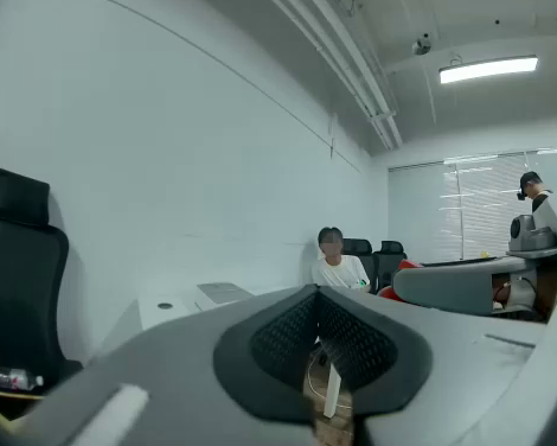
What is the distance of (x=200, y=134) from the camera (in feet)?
3.009

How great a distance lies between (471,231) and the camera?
1.641 meters

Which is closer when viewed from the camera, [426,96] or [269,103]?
[269,103]

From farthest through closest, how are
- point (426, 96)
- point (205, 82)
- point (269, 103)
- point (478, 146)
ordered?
point (426, 96), point (478, 146), point (269, 103), point (205, 82)

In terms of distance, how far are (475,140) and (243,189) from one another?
3368 mm

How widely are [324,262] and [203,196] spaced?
1.059 m

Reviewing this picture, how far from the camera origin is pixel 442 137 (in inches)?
74.75

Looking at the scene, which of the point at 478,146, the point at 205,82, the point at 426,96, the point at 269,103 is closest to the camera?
the point at 205,82

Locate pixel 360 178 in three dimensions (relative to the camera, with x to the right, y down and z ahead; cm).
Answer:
(120.9, -65.3, 239.6)

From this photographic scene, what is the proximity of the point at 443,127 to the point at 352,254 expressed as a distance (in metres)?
2.671

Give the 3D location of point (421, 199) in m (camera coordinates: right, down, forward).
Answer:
(2.183, -0.312, 2.188)

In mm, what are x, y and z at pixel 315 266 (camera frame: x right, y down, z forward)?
(313, 380, 1518)

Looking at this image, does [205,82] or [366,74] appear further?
[366,74]

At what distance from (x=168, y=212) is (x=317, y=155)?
1.361 m

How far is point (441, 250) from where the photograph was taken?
193.7 centimetres

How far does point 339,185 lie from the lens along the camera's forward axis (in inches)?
76.81

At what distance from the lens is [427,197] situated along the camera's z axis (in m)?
2.123

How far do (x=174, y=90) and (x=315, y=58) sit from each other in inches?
71.95

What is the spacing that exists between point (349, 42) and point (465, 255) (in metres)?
3.005

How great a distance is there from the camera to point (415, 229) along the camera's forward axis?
223.7 cm

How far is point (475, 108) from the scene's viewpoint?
56.49 inches

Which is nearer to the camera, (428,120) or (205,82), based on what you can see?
(205,82)

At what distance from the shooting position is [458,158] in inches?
68.97
